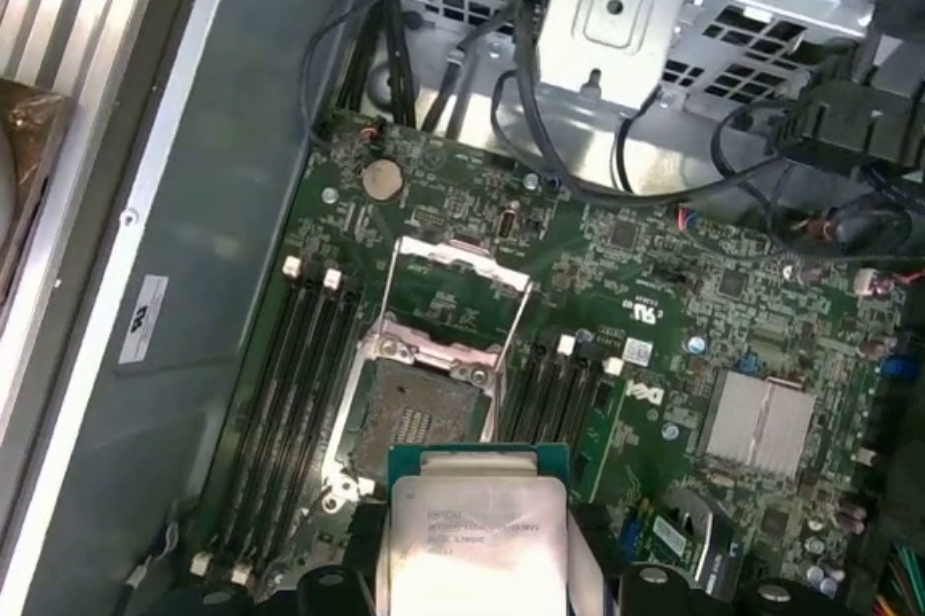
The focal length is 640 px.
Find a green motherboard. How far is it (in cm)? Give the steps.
Position in the image: (707, 373)
Edges: (255, 330), (836, 504)
Size in pixels = √((836 - 255)² + (504 - 330)²) = 606 px
True size ≈ 29.7 cm
Distance = focal length × true size / size in pixels = 640 × 29.7 / 606 = 31.4 cm
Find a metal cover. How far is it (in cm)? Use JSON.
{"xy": [476, 542], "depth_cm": 15.4}
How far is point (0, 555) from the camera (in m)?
0.167
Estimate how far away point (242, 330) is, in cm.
30.9
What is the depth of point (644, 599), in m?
0.102
